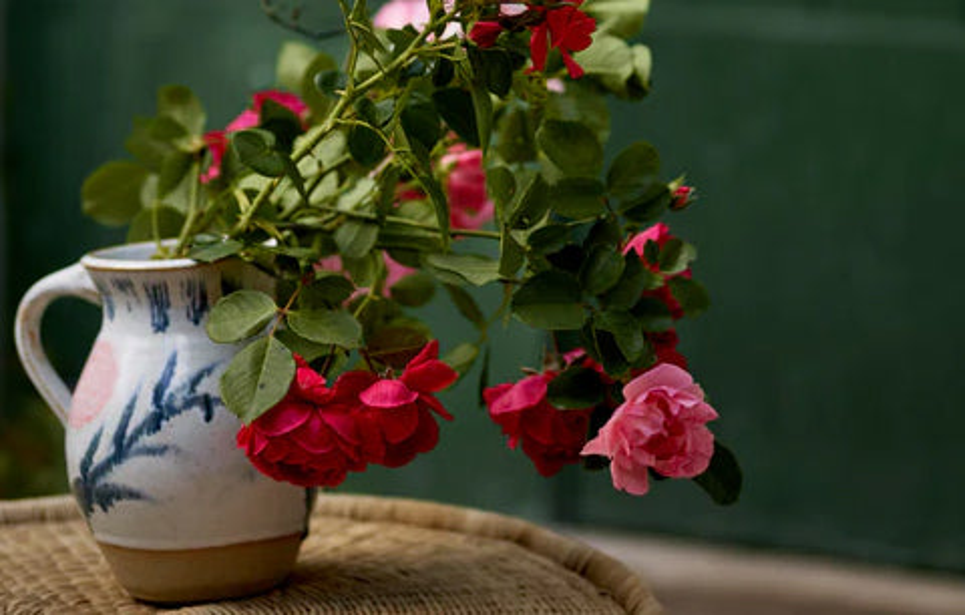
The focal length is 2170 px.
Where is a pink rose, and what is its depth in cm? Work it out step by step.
Pixel: (656, 431)
Endpoints: (614, 485), (696, 384)
Apparent span = √((696 - 614)² + (485 - 384)²) = 130 px
Actual span ≈ 6.6 cm
Distance from the camera = focal length × actual span / apparent span = 2170 × 6.6 / 130 = 110.2 cm
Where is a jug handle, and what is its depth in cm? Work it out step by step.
Pixel: (33, 330)
Endpoints: (45, 400), (57, 272)
Apparent span = √((57 - 45)² + (400 - 272)²) = 129 px
Actual span ≈ 7.3 cm
Distance from the camera = focal length × actual span / apparent span = 2170 × 7.3 / 129 = 122.8 cm
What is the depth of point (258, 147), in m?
1.127
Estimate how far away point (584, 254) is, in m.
1.151
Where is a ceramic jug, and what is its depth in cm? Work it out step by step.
Pixel: (161, 429)
Endpoints: (97, 252), (218, 597)
Apparent span = √((218 - 97)² + (597 - 252)²) = 366 px
Actual span ≈ 19.7 cm
Distance from the camera = focal length × actual span / apparent span = 2170 × 19.7 / 366 = 116.8 cm
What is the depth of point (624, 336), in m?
1.121
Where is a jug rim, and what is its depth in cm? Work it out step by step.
Pixel: (133, 258)
Endpoints: (81, 258), (202, 264)
Apparent span = √((202 - 81)² + (264 - 258)²) = 121 px
Actual span ≈ 6.8 cm
Distance from the camera = focal length × actual span / apparent span = 2170 × 6.8 / 121 = 122.0 cm
